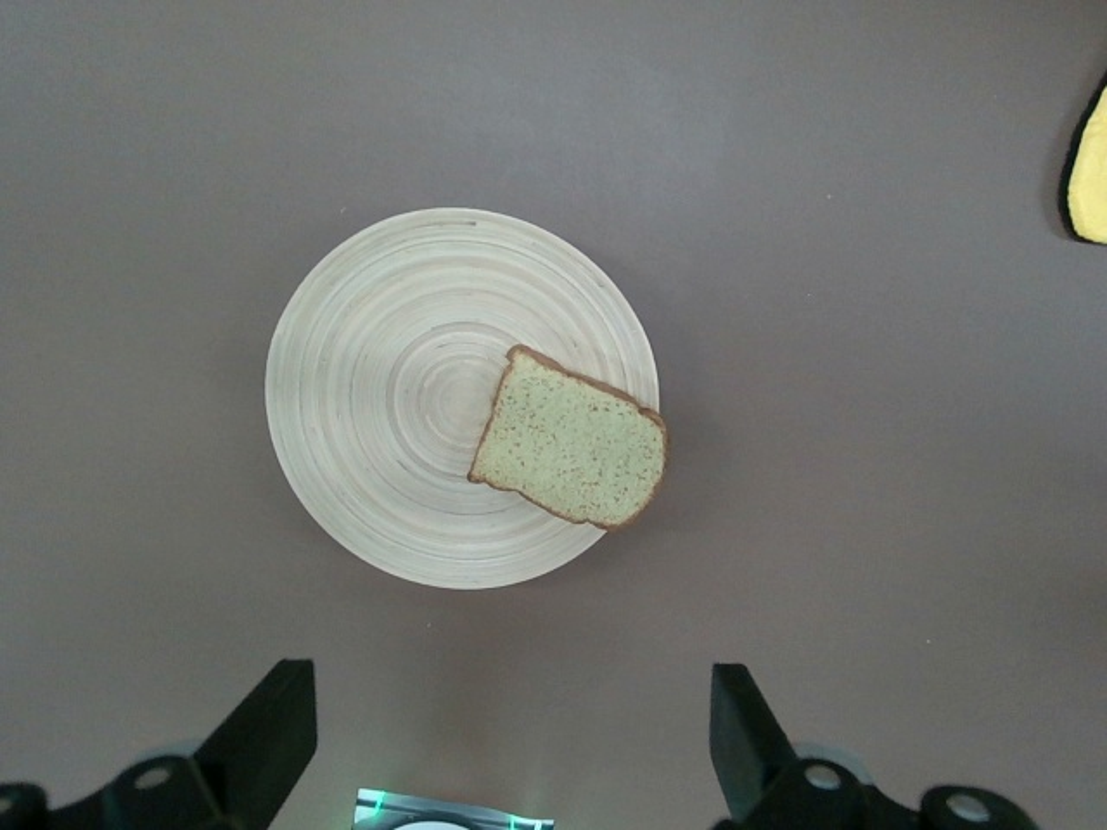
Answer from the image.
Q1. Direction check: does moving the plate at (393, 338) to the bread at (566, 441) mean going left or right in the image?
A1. Right

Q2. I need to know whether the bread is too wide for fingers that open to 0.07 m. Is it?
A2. Yes

